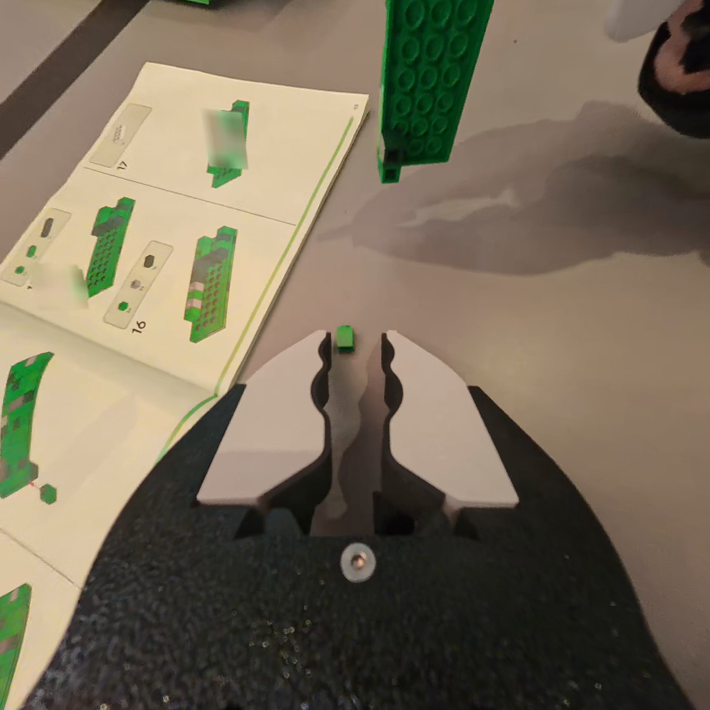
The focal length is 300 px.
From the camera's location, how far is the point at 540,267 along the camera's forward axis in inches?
5.82

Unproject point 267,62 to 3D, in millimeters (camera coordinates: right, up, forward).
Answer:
(-63, 209, 212)

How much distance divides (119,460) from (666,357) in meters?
0.243

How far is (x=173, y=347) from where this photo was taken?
15.7cm

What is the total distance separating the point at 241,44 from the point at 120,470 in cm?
29.5

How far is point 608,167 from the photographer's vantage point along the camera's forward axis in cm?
15.8

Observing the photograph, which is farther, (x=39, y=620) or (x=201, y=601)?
(x=39, y=620)

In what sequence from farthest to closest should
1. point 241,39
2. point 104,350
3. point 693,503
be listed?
point 241,39 → point 104,350 → point 693,503

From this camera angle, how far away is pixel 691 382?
12.6 centimetres

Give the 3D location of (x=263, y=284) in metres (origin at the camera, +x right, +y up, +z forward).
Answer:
(-0.049, 0.038, 0.161)

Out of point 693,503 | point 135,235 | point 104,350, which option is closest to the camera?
point 693,503

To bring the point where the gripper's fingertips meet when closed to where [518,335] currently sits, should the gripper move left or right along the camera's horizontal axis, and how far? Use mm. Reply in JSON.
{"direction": "right", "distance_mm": 77}

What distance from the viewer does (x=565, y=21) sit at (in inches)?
7.44

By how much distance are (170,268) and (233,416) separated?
0.132m

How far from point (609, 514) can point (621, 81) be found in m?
0.233

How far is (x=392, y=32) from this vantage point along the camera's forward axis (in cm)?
9.5

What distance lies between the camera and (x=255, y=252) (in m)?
0.168

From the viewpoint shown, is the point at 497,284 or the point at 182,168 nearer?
the point at 497,284

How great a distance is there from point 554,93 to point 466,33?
0.408ft

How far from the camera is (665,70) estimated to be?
0.116 metres

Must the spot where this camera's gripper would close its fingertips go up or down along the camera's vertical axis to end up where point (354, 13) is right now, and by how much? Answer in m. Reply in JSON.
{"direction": "up", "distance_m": 0.238}

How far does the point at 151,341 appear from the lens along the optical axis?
0.523 ft

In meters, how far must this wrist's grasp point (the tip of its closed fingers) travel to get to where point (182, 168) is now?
0.164

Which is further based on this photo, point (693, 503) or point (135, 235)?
point (135, 235)

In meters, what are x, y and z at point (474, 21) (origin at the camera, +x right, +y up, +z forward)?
(0.038, 0.105, 0.093)

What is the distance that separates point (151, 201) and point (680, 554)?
311 mm

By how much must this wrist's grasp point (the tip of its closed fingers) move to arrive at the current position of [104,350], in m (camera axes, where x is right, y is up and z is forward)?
(-0.133, -0.007, 0.014)
